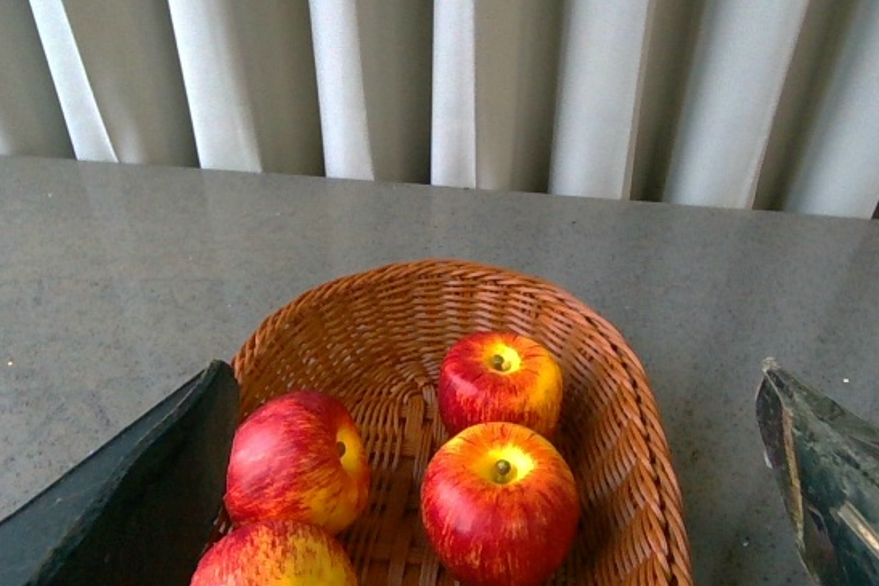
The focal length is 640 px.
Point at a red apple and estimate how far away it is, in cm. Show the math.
Pixel: (500, 376)
Edges: (439, 382), (563, 386)
Apparent size = sqrt((563 - 439)^2 + (386 - 382)^2) = 124 px
Actual size ≈ 6.6 cm
Distance = focal length * actual size / apparent size = 640 * 6.6 / 124 = 34.1 cm
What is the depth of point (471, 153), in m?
0.664
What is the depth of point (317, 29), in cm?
62.4
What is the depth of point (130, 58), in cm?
68.7
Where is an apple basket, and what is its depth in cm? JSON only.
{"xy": [367, 336], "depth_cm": 43.5}
